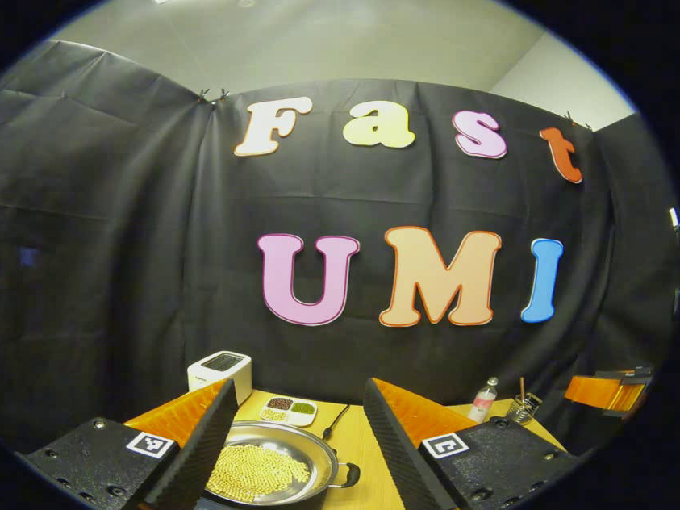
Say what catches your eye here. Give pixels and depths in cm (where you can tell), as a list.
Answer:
- pot (269, 473)
- toaster (220, 372): 54.2 cm

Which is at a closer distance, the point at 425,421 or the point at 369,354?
the point at 425,421

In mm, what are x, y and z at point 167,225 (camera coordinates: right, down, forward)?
(-588, -125, 740)

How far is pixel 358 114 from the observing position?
756 mm

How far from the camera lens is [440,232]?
26.73 inches

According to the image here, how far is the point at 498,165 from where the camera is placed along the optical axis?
0.66m

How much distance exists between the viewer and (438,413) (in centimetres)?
9.5

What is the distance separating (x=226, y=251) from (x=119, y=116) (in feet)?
2.24

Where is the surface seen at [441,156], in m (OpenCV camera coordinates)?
(0.324, -0.346, 0.703)

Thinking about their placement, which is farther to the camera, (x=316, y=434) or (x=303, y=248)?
(x=303, y=248)

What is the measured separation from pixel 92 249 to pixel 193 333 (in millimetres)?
474

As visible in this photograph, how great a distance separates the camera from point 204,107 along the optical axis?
845 mm

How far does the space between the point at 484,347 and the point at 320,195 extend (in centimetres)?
71.2

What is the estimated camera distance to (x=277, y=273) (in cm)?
75.3

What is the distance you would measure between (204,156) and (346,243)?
68.2 centimetres

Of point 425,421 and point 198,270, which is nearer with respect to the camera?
point 425,421

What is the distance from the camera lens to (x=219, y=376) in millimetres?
518

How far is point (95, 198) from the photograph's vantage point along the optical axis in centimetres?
46.5
